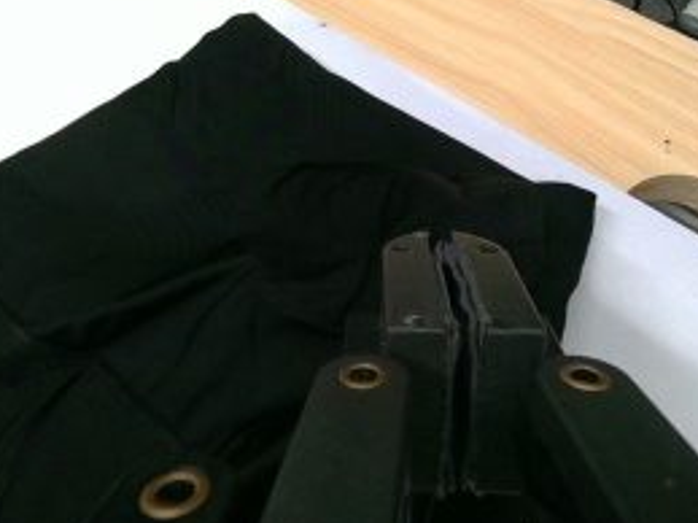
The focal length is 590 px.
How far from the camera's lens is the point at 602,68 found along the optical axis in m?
0.226

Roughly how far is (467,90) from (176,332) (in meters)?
0.146

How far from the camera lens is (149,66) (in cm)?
21.7

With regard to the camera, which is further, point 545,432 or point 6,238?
point 6,238

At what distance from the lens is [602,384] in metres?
0.066

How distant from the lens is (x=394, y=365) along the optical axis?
7.2 cm

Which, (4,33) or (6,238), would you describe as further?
(4,33)

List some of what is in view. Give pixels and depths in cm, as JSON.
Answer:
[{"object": "garment", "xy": [144, 249], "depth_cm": 16.4}]

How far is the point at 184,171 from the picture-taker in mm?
181

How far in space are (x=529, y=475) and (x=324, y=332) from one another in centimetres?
8.4

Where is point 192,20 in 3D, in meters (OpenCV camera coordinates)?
(-0.060, -0.094, 0.226)

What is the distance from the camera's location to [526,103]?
22.2 cm

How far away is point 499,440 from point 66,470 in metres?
0.112

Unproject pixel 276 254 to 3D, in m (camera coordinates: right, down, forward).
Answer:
(-0.020, -0.002, 0.166)

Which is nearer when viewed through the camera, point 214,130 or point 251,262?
point 251,262

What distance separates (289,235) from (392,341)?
9.6 cm

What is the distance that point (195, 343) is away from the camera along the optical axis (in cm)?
15.0

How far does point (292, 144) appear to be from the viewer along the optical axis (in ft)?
0.601
